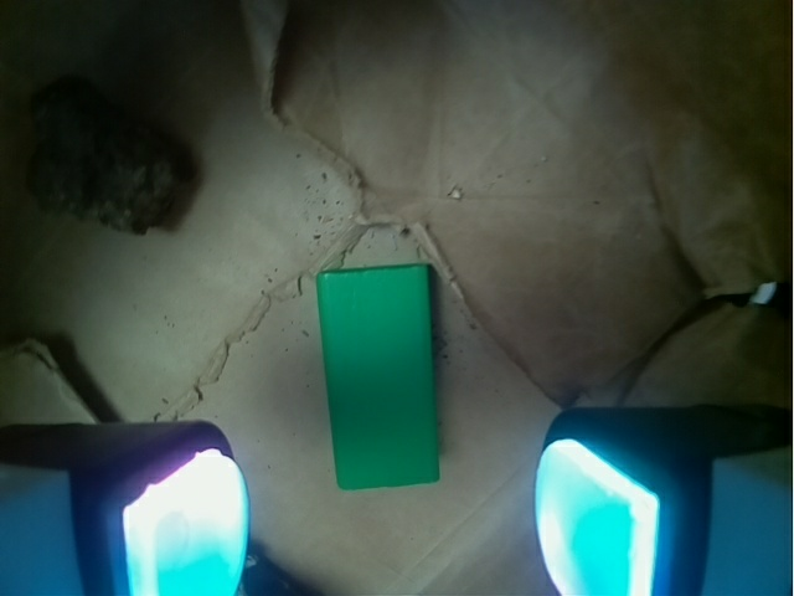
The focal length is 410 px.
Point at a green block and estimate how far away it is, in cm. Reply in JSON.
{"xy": [374, 309], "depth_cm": 10.7}
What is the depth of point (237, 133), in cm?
11.5
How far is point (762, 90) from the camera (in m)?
0.072
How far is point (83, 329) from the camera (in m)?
0.121
